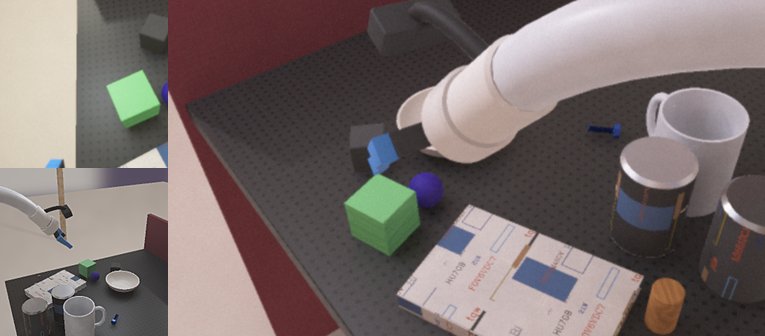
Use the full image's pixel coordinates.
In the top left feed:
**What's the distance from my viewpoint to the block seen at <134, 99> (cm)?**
~23.2 centimetres

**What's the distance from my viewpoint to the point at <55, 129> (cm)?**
~104.4 centimetres

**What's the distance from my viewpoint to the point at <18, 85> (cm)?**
~123.3 centimetres

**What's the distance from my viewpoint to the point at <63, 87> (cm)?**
~113.1 centimetres

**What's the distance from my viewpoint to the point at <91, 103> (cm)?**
~30.8 centimetres

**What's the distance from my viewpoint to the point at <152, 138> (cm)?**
~25.5 centimetres

